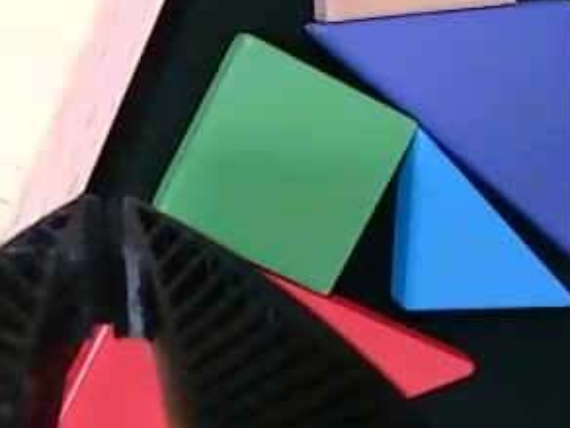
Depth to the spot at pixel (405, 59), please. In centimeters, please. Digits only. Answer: 16.4
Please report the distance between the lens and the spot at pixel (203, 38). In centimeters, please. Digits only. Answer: 15.9
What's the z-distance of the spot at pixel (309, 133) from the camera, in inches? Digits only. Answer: 6.3
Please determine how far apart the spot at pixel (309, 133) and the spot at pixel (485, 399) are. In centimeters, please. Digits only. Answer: 6.8
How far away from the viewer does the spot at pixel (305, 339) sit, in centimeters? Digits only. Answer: 10.5
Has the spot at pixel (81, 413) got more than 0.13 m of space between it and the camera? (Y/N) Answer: Y.
